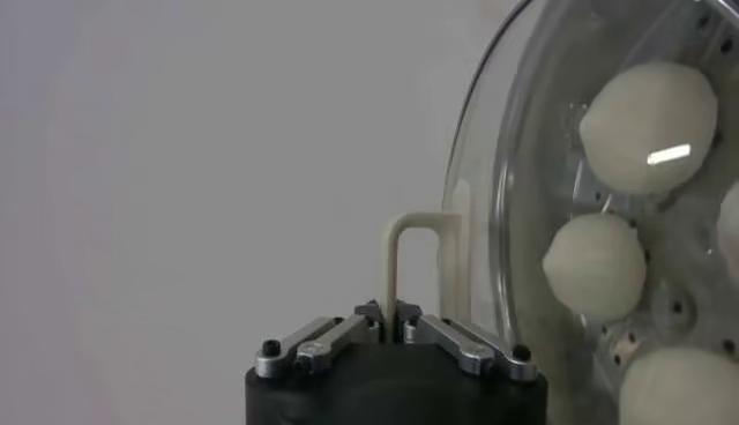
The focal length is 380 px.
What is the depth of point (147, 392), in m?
0.48
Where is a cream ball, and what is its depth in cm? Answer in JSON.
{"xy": [648, 124], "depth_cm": 21.3}
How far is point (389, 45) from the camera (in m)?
0.52
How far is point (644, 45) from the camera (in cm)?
24.3
